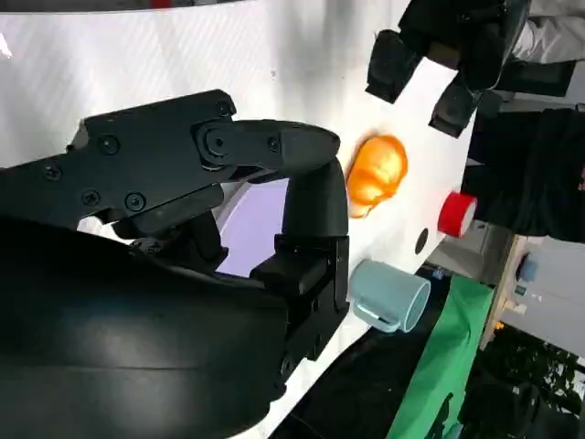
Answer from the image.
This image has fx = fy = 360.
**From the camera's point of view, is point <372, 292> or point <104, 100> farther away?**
point <372, 292>

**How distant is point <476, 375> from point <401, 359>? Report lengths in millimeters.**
1479 mm

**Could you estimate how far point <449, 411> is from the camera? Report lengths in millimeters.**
1173 mm

